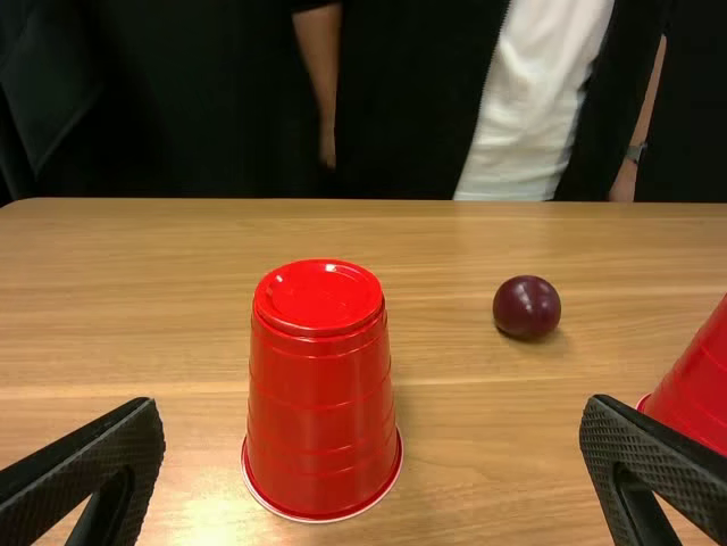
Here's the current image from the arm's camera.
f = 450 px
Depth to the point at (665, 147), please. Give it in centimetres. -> about 71.0 centimetres
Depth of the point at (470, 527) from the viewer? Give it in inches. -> about 8.9 inches
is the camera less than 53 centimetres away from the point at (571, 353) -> yes
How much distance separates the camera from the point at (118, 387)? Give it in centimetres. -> about 30.1 centimetres
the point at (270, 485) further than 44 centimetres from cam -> no
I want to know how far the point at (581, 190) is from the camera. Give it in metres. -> about 0.698 metres
